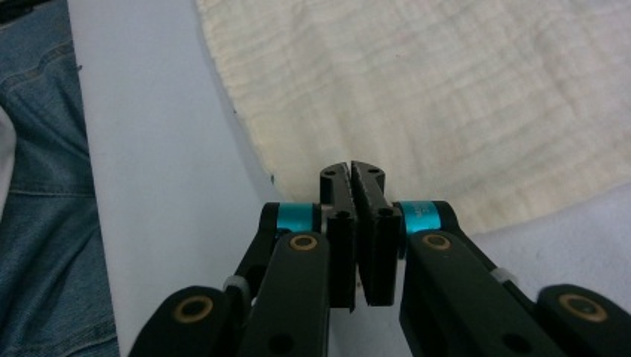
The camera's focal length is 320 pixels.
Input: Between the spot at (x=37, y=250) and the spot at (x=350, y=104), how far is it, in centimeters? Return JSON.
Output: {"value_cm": 22.6}
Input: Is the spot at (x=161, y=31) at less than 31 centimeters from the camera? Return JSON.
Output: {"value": true}
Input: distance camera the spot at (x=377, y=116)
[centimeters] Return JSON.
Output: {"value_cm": 12.3}
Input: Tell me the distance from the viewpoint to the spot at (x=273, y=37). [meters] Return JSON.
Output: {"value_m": 0.144}
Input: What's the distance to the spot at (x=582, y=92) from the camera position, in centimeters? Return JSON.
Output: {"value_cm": 11.6}
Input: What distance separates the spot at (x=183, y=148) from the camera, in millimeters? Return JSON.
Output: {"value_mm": 129}
